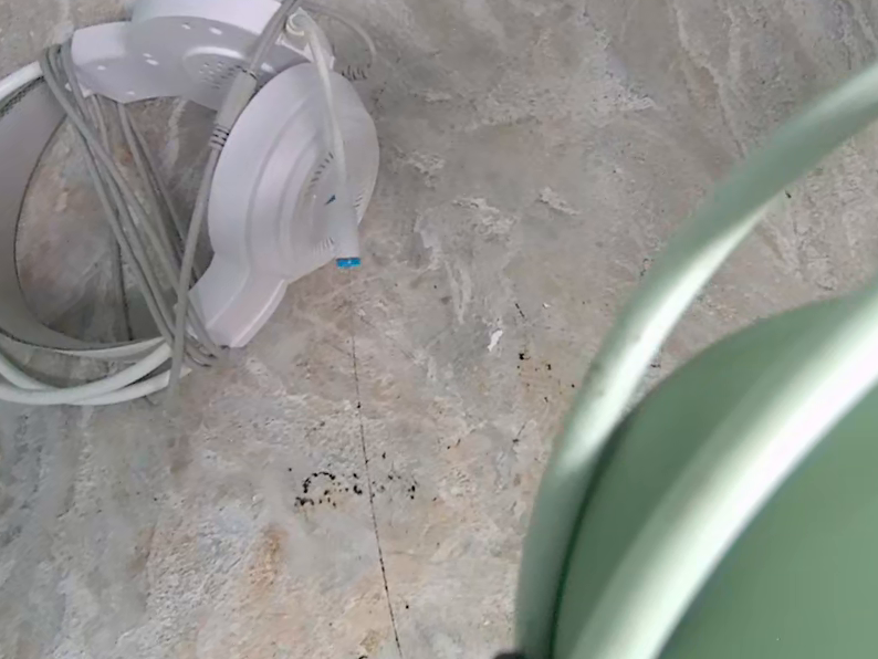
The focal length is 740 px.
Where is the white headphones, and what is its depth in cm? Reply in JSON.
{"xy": [219, 41], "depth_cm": 34.4}
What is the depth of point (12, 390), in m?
0.330
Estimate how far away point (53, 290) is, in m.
0.388
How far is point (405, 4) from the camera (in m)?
0.453
